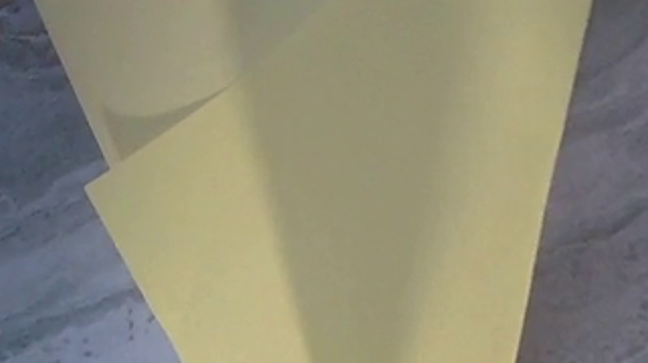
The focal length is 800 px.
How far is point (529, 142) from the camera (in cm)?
10.7
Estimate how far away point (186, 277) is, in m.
0.115
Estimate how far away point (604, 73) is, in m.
0.107
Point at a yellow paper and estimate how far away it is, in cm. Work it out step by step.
Position in the image: (324, 234)
Edge pixels: (188, 118), (546, 191)
Apparent span = √((546 - 188)² + (191 - 118)²) = 365 px
Actual span ≈ 5.2 cm
Distance from the camera = focal length × actual span / apparent span = 800 × 5.2 / 365 = 11.4 cm
